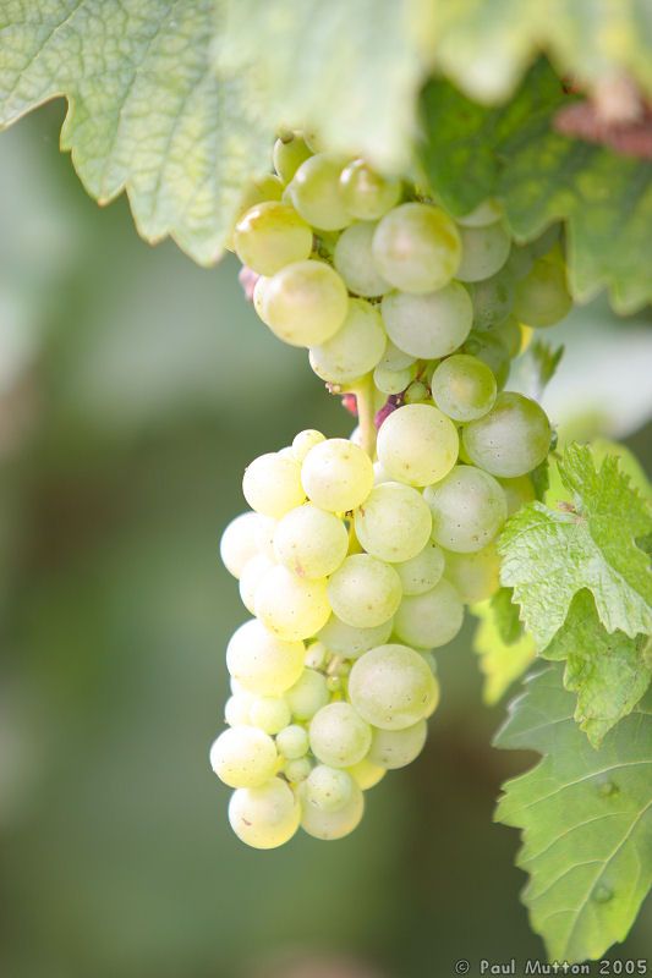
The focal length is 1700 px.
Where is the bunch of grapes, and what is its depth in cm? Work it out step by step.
Position in the image: (372, 492)
Edges: (313, 834), (416, 188)
Size in the image = √((416 - 313)² + (834 - 188)²) = 654 px
Physical size ≈ 11.8 cm
Distance = focal length · physical size / size in the image = 1700 · 11.8 / 654 = 30.7 cm
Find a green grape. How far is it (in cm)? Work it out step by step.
Position in the image: (393, 687)
Edges: (351, 670), (436, 704)
Size in the image = √((436 - 351)² + (704 - 670)²) = 92 px
Physical size ≈ 1.7 cm
Distance = focal length · physical size / size in the image = 1700 · 1.7 / 92 = 31.4 cm
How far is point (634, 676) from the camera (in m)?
0.308
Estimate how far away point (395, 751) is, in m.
0.321
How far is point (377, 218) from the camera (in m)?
0.283
